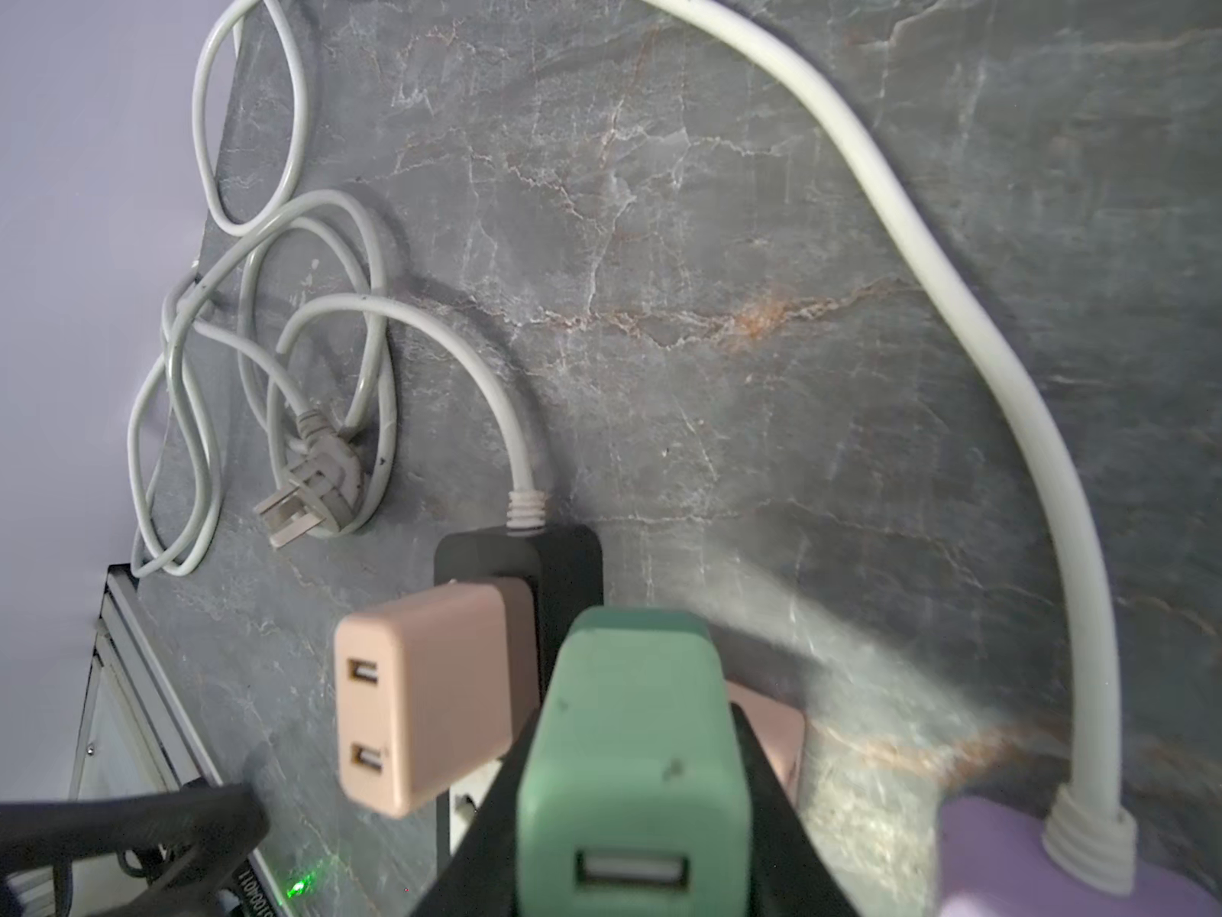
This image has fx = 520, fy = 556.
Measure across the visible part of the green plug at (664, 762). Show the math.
True span: about 2.5 cm
Opposite edges: (527, 762), (741, 762)
Span in pixels = 741 - 527 = 214 px
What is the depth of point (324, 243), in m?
0.28
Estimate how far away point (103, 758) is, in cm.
43.1
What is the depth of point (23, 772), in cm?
45.9
